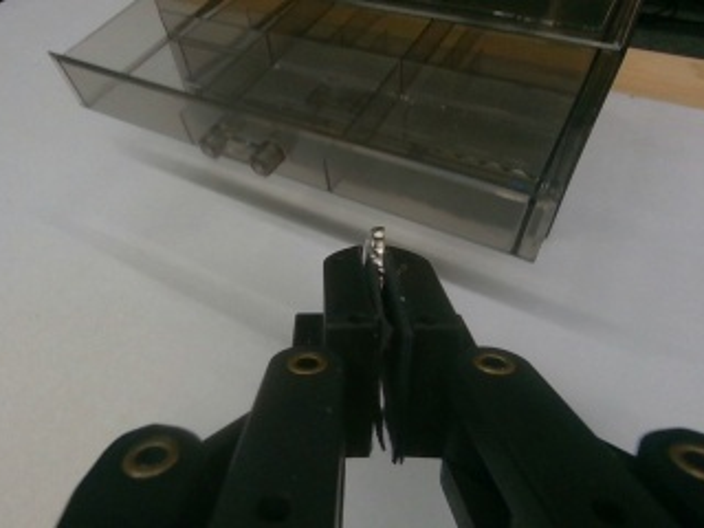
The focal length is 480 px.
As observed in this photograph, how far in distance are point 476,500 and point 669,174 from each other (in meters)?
0.279

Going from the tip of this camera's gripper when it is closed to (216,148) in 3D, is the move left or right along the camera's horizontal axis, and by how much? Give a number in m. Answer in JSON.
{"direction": "left", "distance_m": 0.056}

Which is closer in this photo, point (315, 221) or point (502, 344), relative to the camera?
point (502, 344)

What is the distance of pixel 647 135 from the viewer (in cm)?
30.0

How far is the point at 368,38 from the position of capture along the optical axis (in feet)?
0.727

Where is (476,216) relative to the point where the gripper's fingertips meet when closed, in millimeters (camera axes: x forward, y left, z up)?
(46, -38, 22)

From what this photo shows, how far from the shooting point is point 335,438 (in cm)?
5.8

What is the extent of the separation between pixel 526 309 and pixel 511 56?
0.369ft

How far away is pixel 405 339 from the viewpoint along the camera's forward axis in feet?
0.253

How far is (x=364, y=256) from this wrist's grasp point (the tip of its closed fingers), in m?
0.008

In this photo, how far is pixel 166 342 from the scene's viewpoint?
0.229m

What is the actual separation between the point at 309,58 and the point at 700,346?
0.720 feet

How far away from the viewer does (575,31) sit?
0.586ft

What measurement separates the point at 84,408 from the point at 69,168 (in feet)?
0.595

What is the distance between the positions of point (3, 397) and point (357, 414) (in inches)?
8.45

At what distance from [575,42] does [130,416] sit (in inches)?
9.23

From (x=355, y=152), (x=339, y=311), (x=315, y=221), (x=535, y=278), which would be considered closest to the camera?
(x=339, y=311)

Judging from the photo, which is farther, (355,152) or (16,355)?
(16,355)

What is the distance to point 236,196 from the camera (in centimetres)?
28.7

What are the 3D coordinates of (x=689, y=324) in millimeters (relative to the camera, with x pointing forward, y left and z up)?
(222, -151, -27)

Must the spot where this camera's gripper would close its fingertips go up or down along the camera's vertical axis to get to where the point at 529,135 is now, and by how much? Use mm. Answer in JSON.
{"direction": "up", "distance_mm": 59}

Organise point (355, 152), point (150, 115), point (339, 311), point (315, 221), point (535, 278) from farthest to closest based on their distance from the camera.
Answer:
point (315, 221) → point (535, 278) → point (150, 115) → point (355, 152) → point (339, 311)

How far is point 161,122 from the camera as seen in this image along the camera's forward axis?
0.689ft

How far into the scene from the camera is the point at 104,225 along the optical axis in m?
0.279

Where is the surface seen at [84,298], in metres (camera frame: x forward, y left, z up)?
(0.247, 0.143, -0.018)

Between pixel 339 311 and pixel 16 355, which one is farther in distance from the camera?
pixel 16 355

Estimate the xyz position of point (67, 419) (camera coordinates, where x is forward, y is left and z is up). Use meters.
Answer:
(0.207, 0.128, -0.070)
